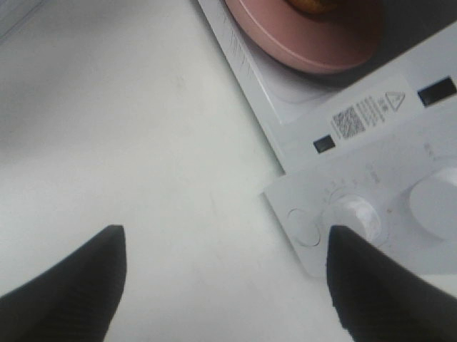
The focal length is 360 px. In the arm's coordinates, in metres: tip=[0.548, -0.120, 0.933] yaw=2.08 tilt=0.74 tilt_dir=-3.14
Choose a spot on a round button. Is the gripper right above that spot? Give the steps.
Round button: at (305, 226)
Where the gripper would land: (127, 252)
Offset right in the image ~ 0.139 m
Offset up in the image ~ 0.022 m
Image right, in the arm's axes = (cos(yaw), sin(yaw)) = (cos(2.08), sin(2.08)) = (-0.487, 0.873)
Image up, in the arm's axes = (-sin(yaw), cos(yaw)) = (-0.873, -0.487)
Move = offset right * image right + offset up * image up = 0.139 * (-0.487, 0.873) + 0.022 * (-0.873, -0.487) = (-0.087, 0.111) m
Target = tip + move = (0.548, -0.120) + (-0.087, 0.111) = (0.461, -0.009) m
Length of the move = sqrt((-0.087)**2 + 0.111**2) = 0.141 m
Lined up (within 0.02 m)? 0.141 >= 0.02, so no
